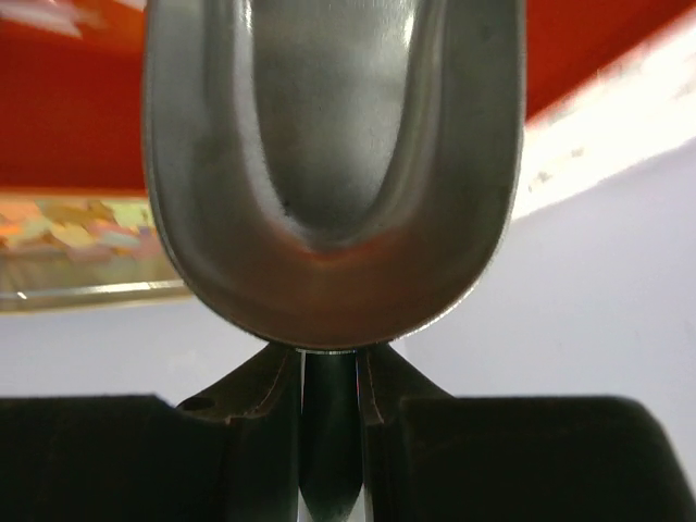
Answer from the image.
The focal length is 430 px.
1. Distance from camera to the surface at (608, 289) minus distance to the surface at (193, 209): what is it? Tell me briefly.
36.6 cm more distance.
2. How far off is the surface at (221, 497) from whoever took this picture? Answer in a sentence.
It's 4.6 cm away.
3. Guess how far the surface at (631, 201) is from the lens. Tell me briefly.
43.6 cm, roughly.
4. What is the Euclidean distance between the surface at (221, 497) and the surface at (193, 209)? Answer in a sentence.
They're about 6.4 cm apart.
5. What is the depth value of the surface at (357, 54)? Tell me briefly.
Approximately 10.5 cm.
